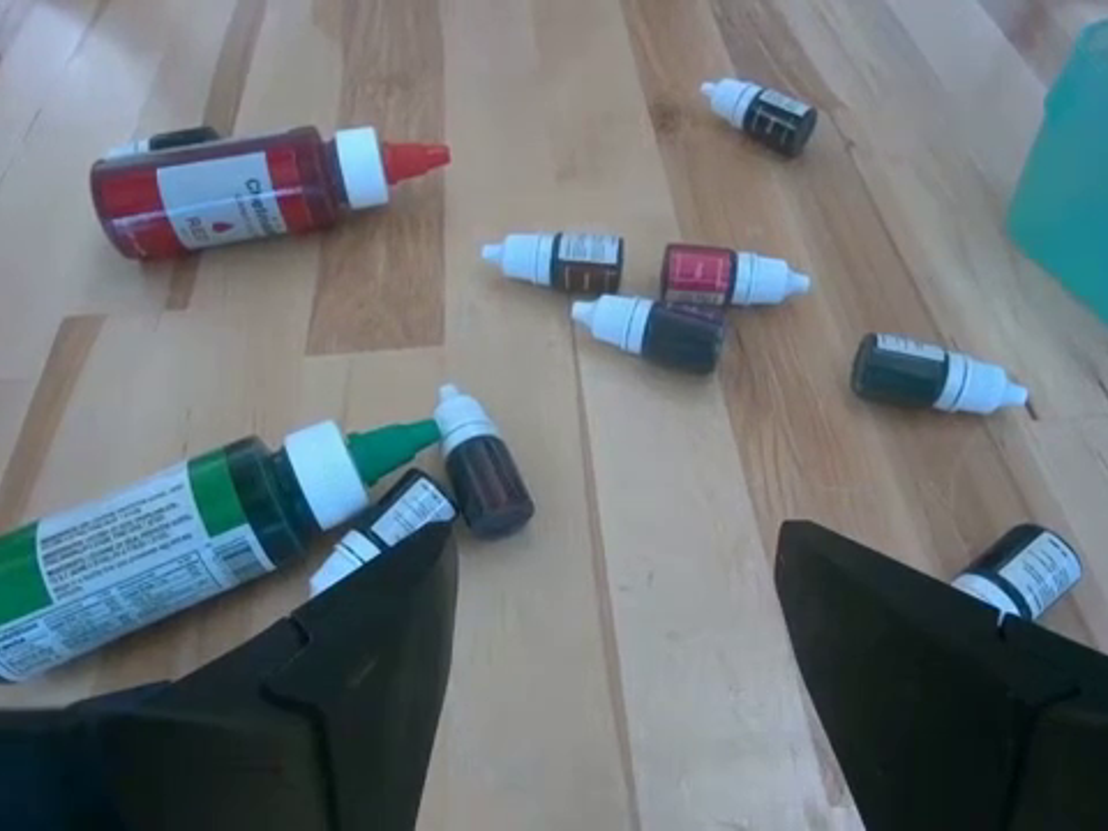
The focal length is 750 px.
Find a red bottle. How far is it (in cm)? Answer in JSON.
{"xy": [188, 197], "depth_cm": 25.4}
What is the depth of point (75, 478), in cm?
22.3
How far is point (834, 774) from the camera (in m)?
0.17
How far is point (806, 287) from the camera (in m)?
0.25
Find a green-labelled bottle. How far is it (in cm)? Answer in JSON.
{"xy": [65, 585], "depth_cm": 17.2}
